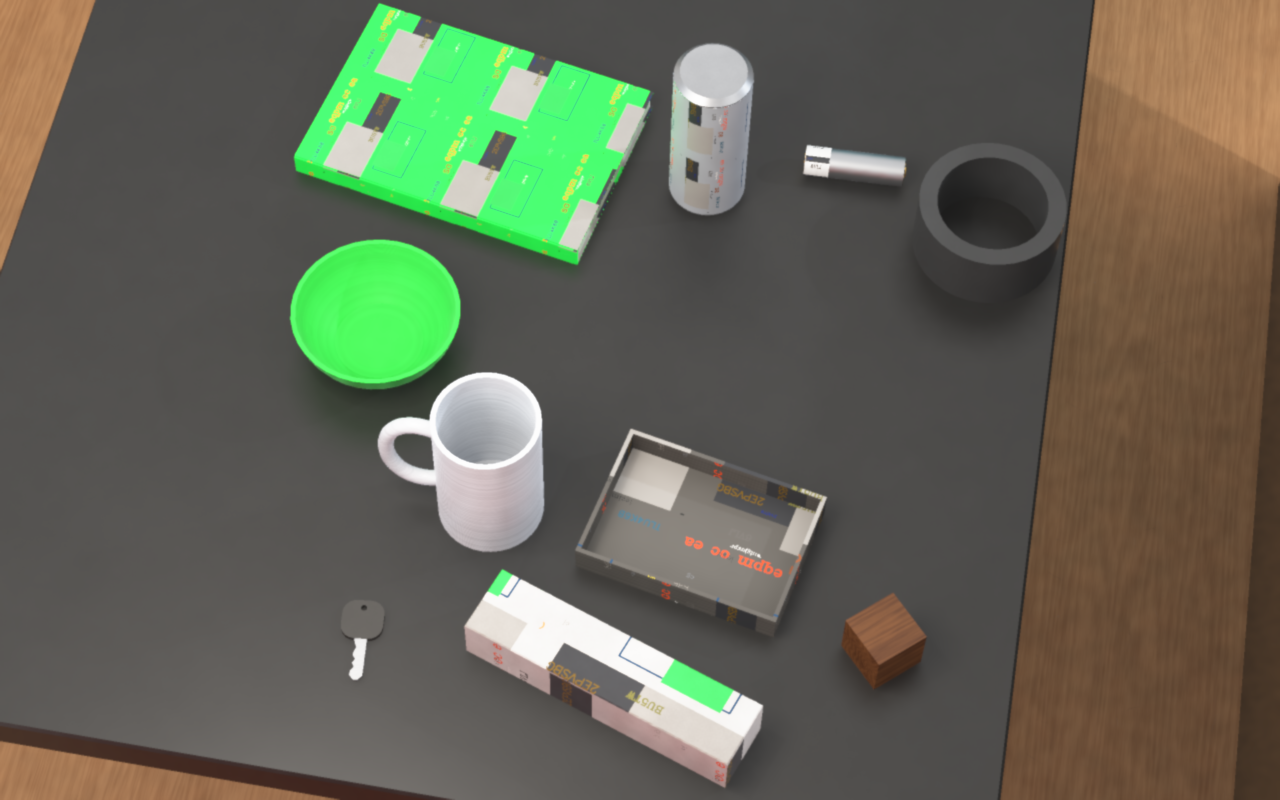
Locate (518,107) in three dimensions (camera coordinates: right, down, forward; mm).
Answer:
(-86, -207, 1976)

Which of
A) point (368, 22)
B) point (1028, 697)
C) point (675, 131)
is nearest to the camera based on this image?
point (675, 131)

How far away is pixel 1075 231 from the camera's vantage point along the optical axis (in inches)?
111.41

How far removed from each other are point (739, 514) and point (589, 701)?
0.17 meters

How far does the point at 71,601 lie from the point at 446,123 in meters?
0.43

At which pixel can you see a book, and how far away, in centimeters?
(475, 133), 196.4 centimeters

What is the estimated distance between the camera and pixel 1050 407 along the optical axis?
8.938ft

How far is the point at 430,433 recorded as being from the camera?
175.5 cm

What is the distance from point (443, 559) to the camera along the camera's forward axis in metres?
1.81

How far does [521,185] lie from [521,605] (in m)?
0.34

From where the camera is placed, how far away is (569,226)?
1.93 m

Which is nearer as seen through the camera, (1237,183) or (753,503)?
(753,503)

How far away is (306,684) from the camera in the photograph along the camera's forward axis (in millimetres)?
1766

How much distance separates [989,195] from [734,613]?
0.38 m

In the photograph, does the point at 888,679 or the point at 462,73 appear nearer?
the point at 888,679

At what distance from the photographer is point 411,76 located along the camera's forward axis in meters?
1.99

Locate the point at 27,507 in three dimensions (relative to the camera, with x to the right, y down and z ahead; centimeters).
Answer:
(-40.0, 7.0, 182.7)

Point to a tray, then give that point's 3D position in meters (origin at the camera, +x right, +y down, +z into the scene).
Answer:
[701,532], at (0.040, 0.086, 1.822)

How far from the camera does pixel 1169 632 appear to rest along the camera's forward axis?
8.539ft
